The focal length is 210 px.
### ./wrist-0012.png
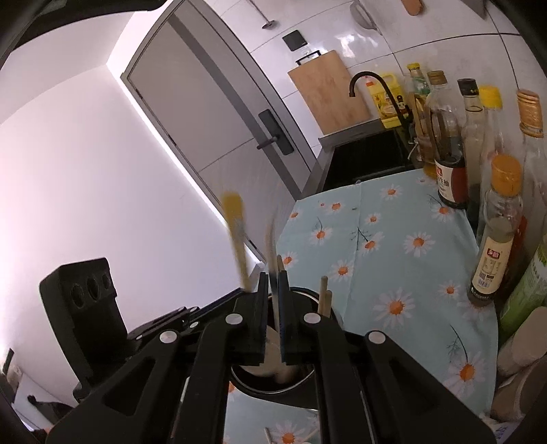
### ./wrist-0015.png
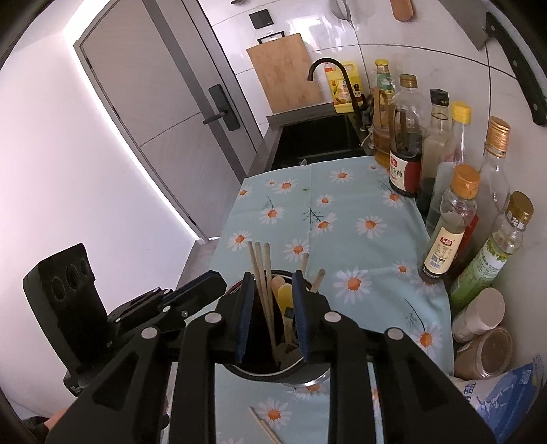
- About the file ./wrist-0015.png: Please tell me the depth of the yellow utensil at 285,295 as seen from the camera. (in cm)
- Around 18.0 centimetres.
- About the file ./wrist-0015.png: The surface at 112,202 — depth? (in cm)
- Around 110.9 centimetres.
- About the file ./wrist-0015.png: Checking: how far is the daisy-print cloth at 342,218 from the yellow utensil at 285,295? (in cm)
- Around 28.6 centimetres.
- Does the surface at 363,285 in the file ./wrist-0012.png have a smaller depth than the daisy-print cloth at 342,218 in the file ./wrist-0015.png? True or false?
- True.
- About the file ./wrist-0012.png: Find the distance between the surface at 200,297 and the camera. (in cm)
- Around 145.7 centimetres.
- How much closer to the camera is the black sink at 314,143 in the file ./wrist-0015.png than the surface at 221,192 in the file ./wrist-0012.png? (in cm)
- 51.2 centimetres.
